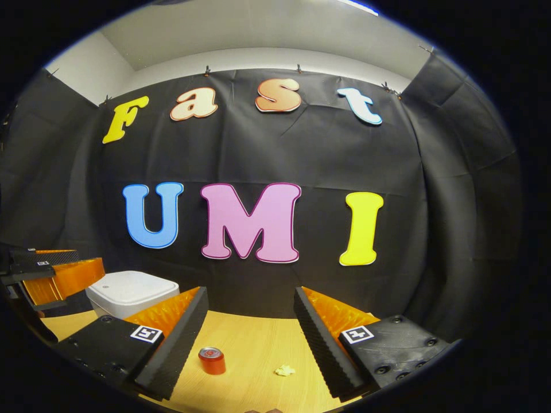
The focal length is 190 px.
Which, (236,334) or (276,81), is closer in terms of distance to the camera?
(236,334)

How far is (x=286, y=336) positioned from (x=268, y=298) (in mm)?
184

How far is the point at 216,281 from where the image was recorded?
1.971 ft

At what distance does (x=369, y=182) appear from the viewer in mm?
608

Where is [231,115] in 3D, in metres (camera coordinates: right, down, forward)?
(-0.156, -0.406, 0.618)

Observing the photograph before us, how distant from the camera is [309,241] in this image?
592 millimetres

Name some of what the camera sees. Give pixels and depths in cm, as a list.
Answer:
- counter [255,345]: 42.2 cm

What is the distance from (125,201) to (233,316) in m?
0.72

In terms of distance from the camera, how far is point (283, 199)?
1.953 feet

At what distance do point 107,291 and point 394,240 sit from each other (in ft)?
2.96

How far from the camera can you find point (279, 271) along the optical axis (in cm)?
59.2

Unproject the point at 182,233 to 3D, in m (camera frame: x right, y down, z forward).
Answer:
(-0.338, 0.112, 0.602)

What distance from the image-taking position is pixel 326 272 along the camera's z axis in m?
0.59

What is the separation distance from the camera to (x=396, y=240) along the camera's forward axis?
0.60 meters

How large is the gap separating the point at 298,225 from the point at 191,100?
2.491 ft

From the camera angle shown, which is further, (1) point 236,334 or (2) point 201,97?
(2) point 201,97

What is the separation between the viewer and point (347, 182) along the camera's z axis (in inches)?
23.85
